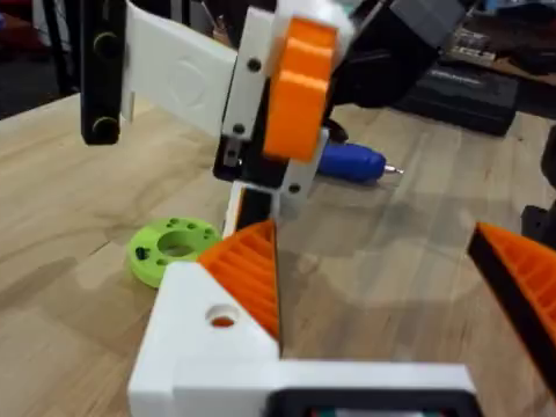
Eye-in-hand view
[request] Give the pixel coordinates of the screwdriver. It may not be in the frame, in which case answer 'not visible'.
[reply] x=349, y=163
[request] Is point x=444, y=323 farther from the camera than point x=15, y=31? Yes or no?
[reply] no
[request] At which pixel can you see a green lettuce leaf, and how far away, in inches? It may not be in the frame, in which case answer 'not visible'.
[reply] not visible
